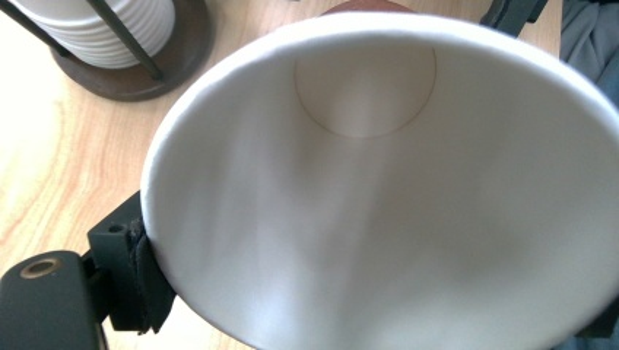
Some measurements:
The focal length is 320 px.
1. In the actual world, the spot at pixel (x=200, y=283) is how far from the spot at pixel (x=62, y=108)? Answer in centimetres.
22.0 centimetres
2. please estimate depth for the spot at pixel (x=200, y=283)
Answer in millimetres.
67 millimetres
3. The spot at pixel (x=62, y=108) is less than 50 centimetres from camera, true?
yes
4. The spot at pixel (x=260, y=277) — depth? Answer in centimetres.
7.8 centimetres
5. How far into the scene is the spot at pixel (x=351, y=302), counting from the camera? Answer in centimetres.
8.0 centimetres
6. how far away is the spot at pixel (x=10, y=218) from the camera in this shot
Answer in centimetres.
20.1 centimetres
